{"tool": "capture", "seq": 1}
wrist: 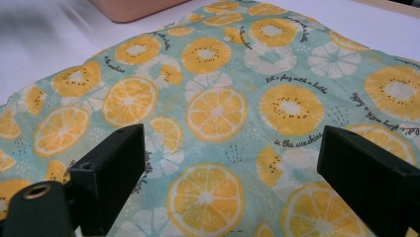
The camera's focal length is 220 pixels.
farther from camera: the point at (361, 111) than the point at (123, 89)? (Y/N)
N

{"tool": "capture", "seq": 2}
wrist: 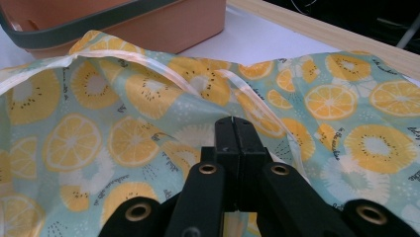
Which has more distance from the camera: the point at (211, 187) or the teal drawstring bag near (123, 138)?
the teal drawstring bag near (123, 138)

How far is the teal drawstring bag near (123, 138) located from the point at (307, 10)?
roughly 165.2 centimetres

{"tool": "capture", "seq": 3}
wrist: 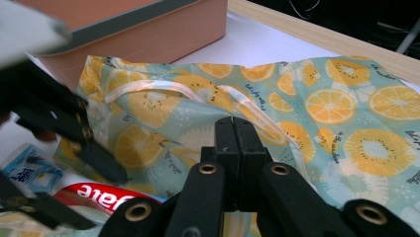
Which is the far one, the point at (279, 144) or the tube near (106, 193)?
the point at (279, 144)

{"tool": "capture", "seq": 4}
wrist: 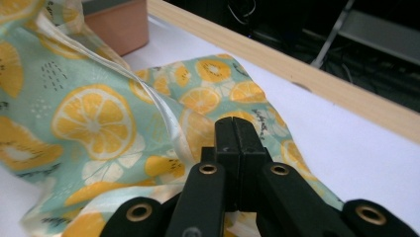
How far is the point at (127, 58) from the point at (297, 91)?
roughly 25.5 centimetres

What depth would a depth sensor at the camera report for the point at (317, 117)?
roughly 27.5 centimetres

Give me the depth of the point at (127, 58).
roughly 32.4 centimetres

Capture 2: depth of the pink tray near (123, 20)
roughly 22.3 centimetres

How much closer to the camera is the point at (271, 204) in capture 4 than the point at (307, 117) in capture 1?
10.2 centimetres

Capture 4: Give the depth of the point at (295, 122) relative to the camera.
roughly 26.8 centimetres

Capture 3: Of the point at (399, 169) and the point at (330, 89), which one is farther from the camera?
the point at (330, 89)

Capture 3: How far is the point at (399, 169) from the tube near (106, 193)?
roughly 22.7 centimetres

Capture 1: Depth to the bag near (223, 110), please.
roughly 17.9 centimetres

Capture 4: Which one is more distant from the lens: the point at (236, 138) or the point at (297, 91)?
the point at (297, 91)

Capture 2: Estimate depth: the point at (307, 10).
roughly 146.0 centimetres

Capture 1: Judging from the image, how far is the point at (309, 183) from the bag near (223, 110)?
roughly 8.3 centimetres

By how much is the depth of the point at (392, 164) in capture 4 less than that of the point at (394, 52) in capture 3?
9.8 centimetres

